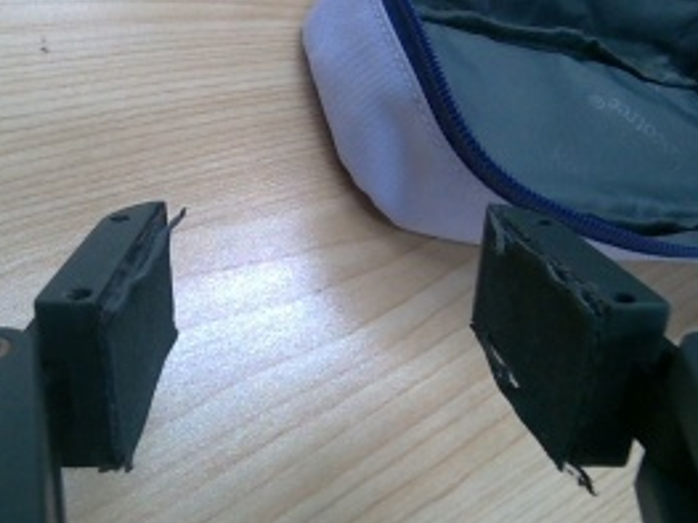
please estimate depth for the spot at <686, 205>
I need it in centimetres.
22.0 centimetres.
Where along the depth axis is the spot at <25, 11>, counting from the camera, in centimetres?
15.8 centimetres.
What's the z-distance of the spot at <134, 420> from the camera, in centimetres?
7.6 centimetres.
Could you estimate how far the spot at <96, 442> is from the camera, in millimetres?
69 millimetres.
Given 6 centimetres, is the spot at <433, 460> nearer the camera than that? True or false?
False.
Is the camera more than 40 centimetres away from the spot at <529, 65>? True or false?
False.
